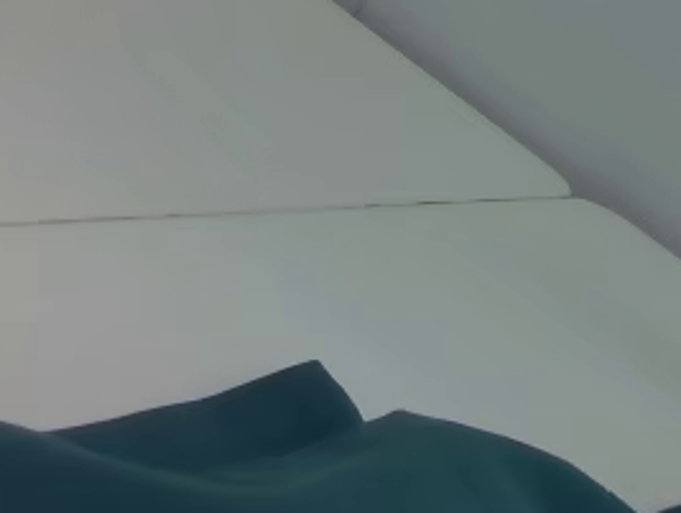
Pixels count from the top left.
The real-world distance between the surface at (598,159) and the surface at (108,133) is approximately 35.8 centimeters.
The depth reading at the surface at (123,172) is 57.8 centimeters.
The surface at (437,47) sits 92.5 centimeters from the camera.
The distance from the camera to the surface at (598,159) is 87.3 centimeters.
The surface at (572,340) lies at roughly 64.7 centimeters from the camera.
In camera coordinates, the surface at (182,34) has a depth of 74.9 centimeters.
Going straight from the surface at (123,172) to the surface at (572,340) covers 20.1 centimeters.
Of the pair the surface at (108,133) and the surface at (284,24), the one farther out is the surface at (284,24).
